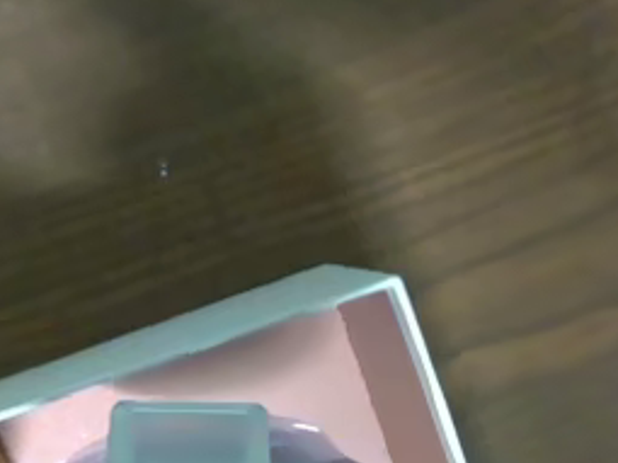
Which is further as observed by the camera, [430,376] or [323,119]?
[323,119]

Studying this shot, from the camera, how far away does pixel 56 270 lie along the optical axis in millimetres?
267

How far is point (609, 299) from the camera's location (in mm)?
300

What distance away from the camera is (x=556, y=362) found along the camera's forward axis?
0.974 ft

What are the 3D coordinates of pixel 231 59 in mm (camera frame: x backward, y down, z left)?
(-279, -60, 28)

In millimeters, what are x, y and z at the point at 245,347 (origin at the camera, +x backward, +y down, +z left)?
(-276, 41, 23)

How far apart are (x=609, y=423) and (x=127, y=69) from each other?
0.214 meters

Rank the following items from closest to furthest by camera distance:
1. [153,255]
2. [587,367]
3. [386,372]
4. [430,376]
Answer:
[430,376] < [386,372] < [153,255] < [587,367]

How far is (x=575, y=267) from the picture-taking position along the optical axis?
0.298 meters

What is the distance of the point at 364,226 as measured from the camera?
286 millimetres

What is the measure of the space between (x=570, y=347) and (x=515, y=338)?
0.021 m

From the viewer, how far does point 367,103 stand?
28.7 cm

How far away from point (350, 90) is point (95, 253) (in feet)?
0.348

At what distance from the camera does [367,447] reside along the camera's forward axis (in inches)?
11.13

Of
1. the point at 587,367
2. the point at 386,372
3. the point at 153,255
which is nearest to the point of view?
the point at 386,372

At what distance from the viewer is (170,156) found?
10.81 inches

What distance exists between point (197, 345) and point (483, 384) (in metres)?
0.137

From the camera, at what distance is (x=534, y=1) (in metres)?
0.298

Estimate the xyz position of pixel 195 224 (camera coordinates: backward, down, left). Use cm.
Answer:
(-27.6, -0.2, 4.1)

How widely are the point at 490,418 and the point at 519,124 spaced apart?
0.105 metres

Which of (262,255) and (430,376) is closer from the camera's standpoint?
(430,376)

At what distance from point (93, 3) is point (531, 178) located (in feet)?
0.546
